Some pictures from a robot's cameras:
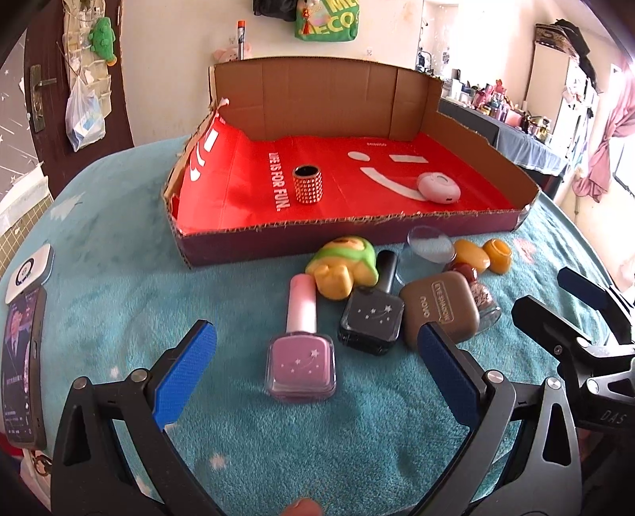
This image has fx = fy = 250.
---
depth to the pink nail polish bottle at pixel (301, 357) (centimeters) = 11
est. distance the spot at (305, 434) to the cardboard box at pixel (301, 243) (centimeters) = 12
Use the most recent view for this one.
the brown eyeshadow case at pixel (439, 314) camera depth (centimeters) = 13
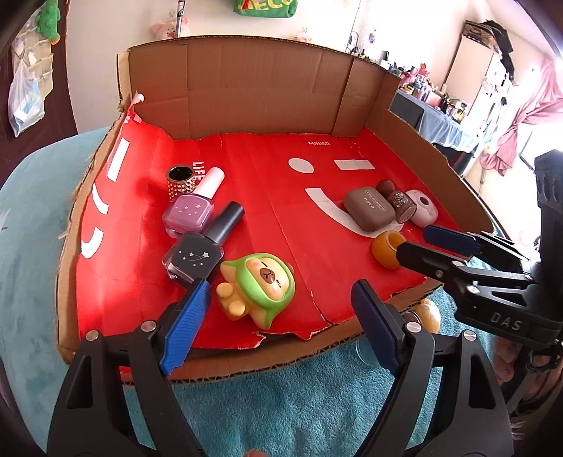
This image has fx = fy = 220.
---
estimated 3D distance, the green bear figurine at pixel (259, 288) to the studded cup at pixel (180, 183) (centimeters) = 11
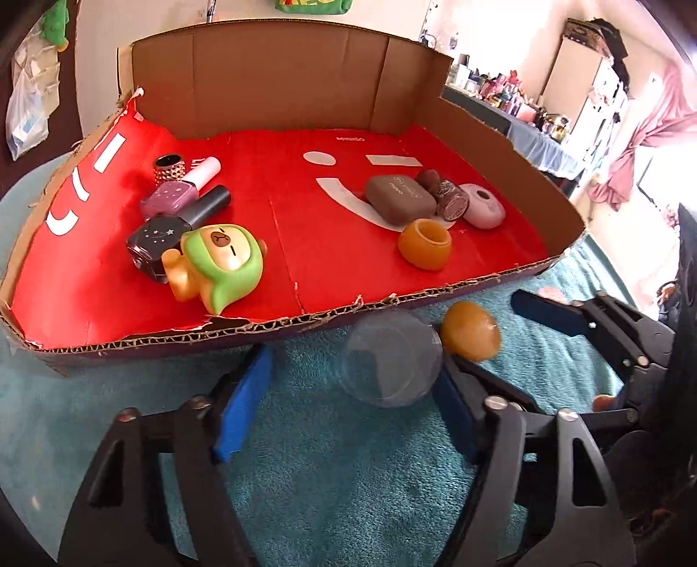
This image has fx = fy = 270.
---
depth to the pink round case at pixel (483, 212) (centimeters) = 20
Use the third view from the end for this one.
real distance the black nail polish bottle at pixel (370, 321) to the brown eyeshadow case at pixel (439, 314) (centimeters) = 4
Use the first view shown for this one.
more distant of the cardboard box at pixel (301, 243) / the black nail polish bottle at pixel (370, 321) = cardboard box
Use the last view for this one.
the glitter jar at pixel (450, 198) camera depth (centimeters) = 20
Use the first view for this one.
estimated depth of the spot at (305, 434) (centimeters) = 10
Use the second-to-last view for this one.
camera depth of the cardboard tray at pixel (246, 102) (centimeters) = 24
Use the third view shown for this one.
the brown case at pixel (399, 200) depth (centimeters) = 18
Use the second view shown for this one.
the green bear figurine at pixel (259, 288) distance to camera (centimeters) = 11
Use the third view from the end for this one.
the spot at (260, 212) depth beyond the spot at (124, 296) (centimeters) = 7
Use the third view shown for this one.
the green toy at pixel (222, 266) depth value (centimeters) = 10
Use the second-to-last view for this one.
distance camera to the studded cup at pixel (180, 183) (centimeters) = 16
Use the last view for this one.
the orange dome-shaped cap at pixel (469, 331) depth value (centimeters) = 13
